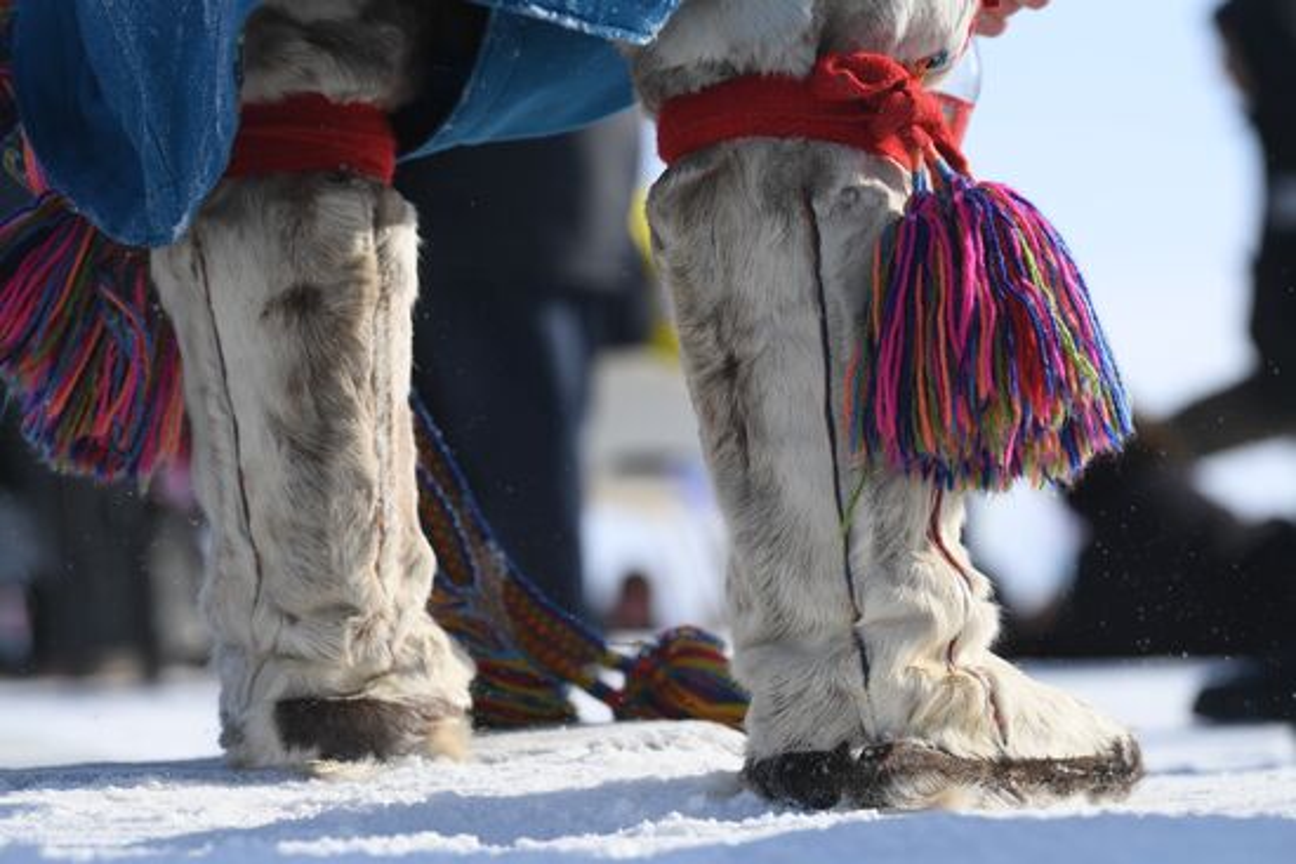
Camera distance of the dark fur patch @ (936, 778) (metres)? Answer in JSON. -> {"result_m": 2.0}
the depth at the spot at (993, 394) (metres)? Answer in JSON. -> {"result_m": 2.0}
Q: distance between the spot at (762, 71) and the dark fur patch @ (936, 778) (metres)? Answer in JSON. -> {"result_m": 0.5}
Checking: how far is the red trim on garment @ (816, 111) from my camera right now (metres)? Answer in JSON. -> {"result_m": 2.1}
